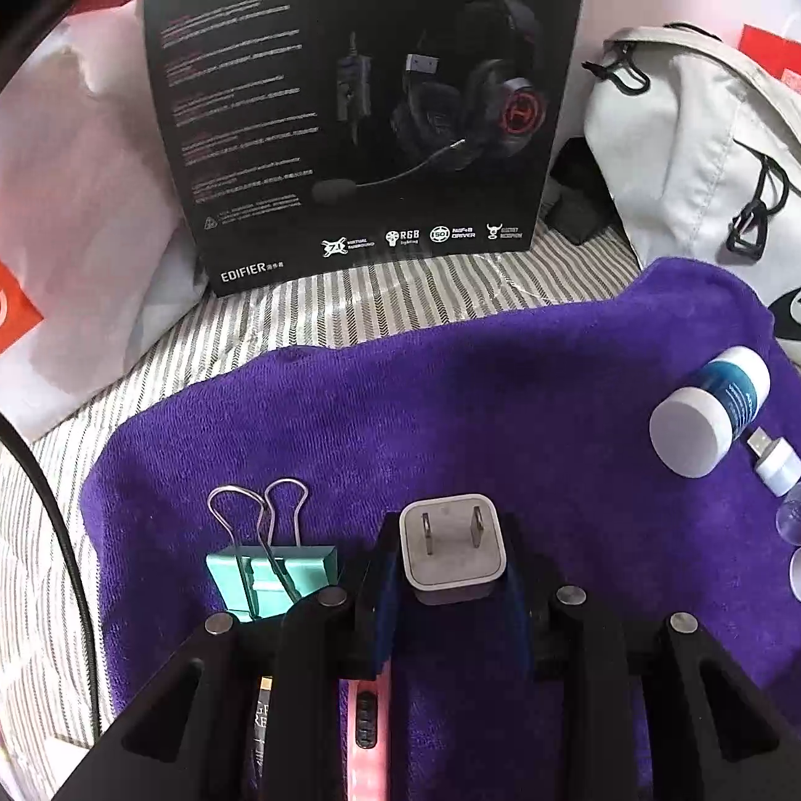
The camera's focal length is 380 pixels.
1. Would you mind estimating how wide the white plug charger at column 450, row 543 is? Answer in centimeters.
About 2.7 centimeters across.
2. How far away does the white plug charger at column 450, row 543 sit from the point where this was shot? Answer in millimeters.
About 98 millimeters from the camera.
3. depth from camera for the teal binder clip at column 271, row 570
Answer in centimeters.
Depth: 9.8 centimeters.
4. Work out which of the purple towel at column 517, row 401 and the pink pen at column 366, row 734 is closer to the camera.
The pink pen is the nearer one.
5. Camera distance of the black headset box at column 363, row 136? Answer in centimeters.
Its depth is about 14.2 centimeters.
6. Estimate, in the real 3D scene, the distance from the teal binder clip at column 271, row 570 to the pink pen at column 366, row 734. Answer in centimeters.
It's about 5.6 centimeters.
